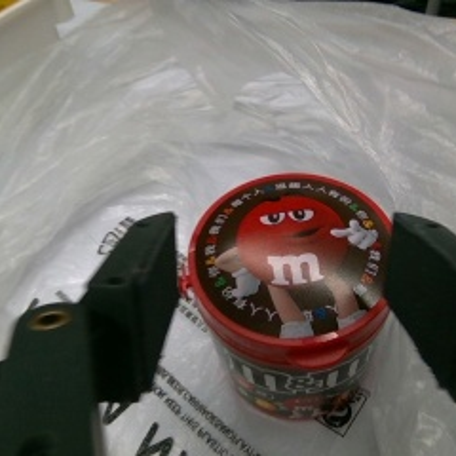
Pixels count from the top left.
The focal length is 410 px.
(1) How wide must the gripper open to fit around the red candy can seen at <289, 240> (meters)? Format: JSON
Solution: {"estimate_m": 0.053}
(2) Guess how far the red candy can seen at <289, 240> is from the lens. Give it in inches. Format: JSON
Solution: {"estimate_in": 4.9}
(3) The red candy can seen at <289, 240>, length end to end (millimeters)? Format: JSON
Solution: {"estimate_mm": 89}
